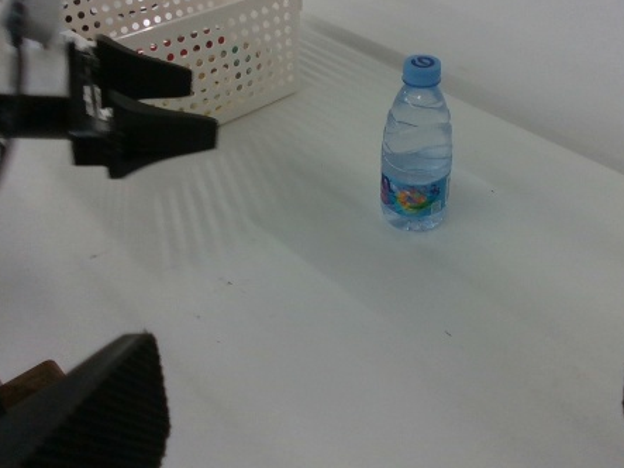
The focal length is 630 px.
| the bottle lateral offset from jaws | right 30 mm |
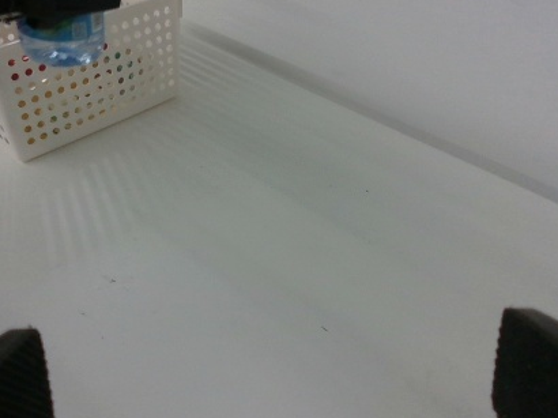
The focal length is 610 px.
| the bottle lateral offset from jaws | left 142 mm |
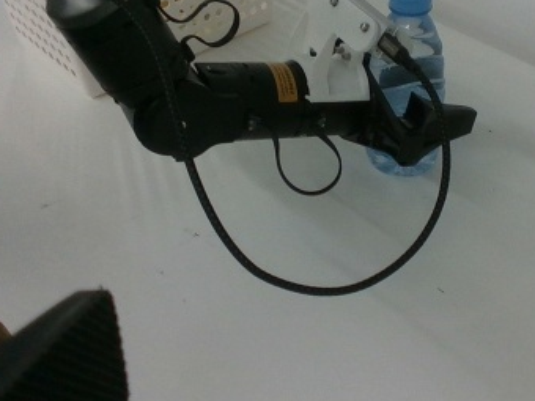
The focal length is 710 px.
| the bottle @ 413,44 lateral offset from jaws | right 36 mm |
